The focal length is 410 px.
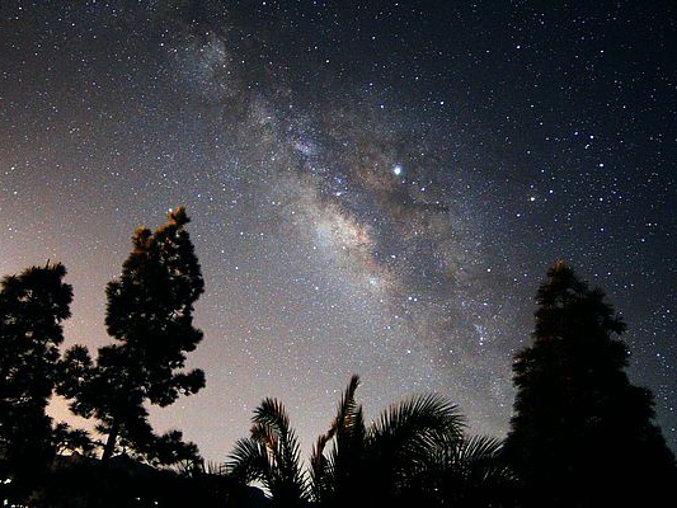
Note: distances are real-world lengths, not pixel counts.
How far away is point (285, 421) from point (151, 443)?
10777 millimetres

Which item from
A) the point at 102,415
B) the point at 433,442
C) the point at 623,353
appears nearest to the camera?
the point at 433,442

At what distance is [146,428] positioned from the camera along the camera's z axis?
14668 millimetres

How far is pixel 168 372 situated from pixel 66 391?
3543mm

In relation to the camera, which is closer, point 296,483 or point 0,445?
point 296,483

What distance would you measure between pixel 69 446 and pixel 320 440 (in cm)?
1263

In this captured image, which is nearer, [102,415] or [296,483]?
[296,483]

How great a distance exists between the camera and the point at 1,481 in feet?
45.5

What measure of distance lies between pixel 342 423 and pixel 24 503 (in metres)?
11.9

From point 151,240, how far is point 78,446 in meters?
7.72

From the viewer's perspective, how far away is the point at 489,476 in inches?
189

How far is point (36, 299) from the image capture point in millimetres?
16840

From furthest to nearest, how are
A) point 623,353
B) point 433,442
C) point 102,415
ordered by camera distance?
point 102,415
point 623,353
point 433,442

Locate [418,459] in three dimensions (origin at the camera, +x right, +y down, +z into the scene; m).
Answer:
(1.03, 2.63, 5.28)

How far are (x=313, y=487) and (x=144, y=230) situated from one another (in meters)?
14.3

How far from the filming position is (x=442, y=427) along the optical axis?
538 centimetres

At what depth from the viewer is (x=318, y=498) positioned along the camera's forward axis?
5639 mm

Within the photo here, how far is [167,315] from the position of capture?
16.1 metres

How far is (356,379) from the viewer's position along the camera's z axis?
7008 millimetres

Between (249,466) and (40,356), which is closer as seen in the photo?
(249,466)

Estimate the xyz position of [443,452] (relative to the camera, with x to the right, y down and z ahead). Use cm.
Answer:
(136, 255, 528)

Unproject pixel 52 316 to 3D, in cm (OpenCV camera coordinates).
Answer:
(-1160, 255, 1699)

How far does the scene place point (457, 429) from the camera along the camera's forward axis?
5.41 m
